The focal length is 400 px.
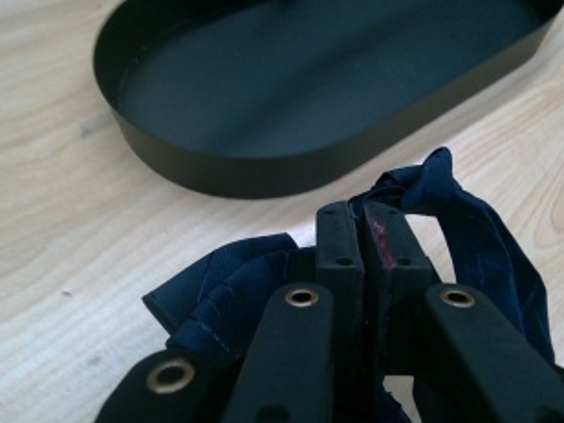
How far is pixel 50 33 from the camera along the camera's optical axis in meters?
0.252

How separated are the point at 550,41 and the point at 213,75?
22.4 centimetres

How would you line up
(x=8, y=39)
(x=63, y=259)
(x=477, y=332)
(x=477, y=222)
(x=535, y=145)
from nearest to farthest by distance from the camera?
(x=477, y=332) → (x=477, y=222) → (x=63, y=259) → (x=535, y=145) → (x=8, y=39)

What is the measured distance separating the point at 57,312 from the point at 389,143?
0.528 feet

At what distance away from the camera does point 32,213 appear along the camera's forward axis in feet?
0.601

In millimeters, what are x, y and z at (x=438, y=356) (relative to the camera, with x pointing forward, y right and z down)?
(63, 26, 24)

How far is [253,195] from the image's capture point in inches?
7.15

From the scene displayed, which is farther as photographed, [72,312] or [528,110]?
[528,110]

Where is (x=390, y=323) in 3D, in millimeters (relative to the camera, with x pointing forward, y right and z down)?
(79, 22, 23)

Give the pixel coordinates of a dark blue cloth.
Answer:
(488, 244)

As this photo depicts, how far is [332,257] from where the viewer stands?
82 millimetres

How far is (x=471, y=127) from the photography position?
0.209 metres

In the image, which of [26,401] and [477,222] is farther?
[26,401]

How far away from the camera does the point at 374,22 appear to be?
10.08 inches

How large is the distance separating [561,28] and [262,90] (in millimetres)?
218

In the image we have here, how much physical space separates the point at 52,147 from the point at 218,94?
8.6 cm

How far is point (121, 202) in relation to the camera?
186mm

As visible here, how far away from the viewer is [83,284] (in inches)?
6.50
